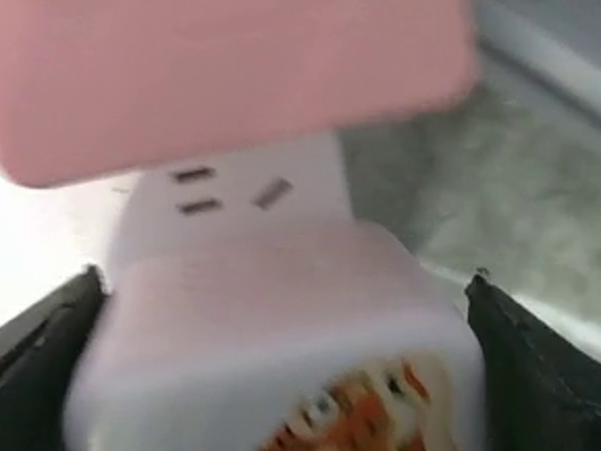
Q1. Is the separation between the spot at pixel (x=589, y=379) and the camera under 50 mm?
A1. no

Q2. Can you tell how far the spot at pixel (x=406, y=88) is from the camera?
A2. 103 mm

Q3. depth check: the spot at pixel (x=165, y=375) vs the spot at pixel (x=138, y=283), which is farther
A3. the spot at pixel (x=138, y=283)

